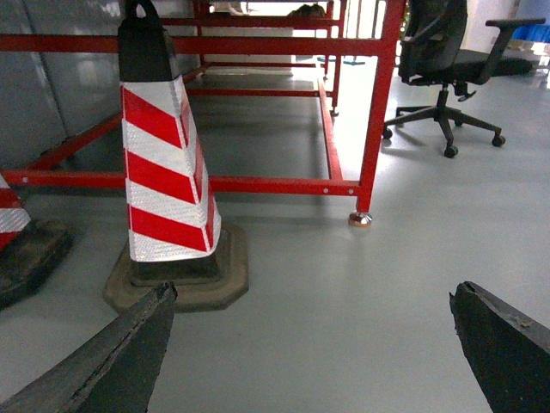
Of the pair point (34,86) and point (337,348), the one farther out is point (34,86).
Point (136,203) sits 30.8 inches from the camera.
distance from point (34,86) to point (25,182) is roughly 20.2 inches
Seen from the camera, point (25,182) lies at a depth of 46.0 inches.
